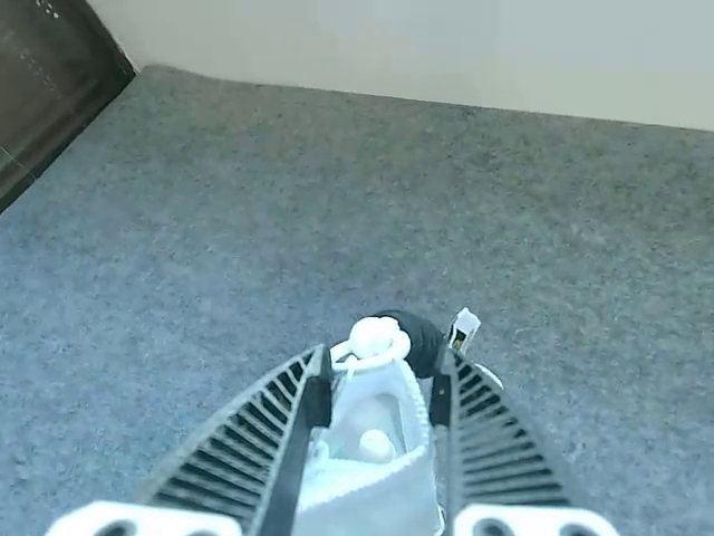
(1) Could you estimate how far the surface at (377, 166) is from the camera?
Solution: 43.6 cm
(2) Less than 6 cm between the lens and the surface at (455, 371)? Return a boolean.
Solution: False
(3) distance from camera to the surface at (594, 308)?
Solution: 32.6 cm
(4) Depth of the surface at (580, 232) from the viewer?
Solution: 35.8 cm
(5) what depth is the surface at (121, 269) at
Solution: 43.3 cm
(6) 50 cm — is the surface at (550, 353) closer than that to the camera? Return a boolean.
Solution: True
